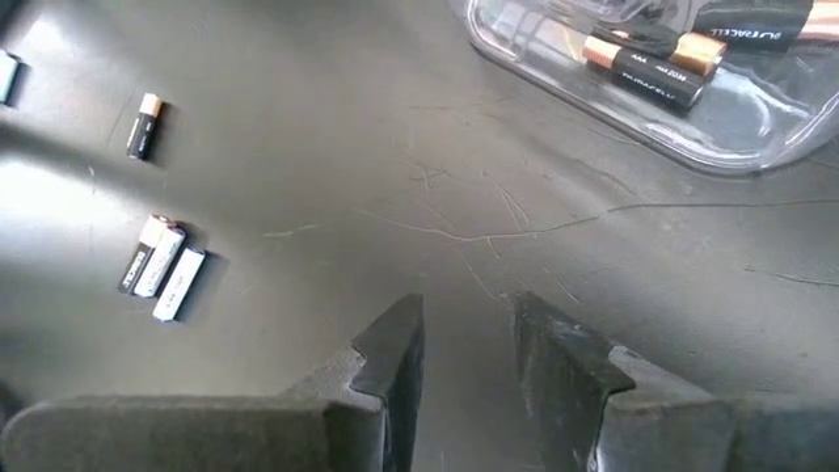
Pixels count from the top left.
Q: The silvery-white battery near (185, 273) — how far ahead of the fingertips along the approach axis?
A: 11 cm
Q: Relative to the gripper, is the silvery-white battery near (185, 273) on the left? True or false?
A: True
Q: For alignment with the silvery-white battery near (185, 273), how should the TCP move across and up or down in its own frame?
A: Left 14 cm, down 4 cm
